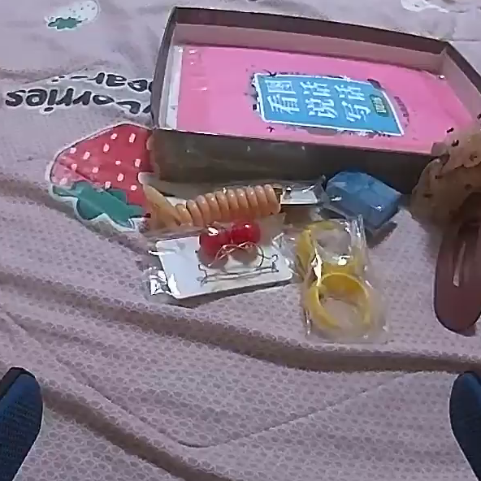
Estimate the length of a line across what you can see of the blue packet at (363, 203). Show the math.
Physical size: about 4.7 cm
Edges: (326, 183), (391, 219)
Size in the image = sqrt((391 - 326)^2 + (219 - 183)^2) = 74 px
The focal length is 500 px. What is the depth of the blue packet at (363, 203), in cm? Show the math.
Depth = focal length * physical size / size in the image = 500 * 4.7 / 74 = 31.8 cm
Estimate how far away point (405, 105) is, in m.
0.444
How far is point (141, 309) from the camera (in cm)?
24.7
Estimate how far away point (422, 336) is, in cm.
26.2
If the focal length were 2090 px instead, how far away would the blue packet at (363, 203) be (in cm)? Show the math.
Depth = focal length * physical size / size in the image = 2090 * 4.7 / 74 = 132.7 cm
